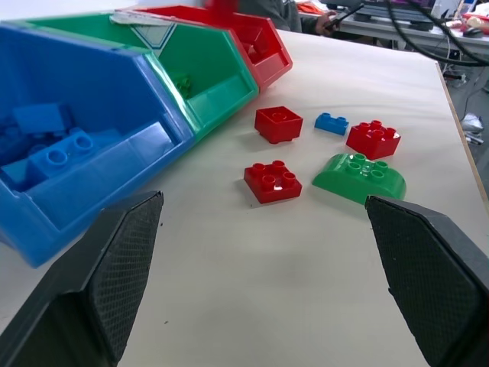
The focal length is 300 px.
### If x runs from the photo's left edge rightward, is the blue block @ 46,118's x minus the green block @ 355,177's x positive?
No

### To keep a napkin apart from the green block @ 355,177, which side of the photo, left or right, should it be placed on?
Left

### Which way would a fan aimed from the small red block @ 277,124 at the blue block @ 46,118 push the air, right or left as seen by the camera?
Left

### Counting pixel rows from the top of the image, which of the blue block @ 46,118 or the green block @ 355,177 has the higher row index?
The green block

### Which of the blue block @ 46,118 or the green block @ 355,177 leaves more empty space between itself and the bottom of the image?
The blue block

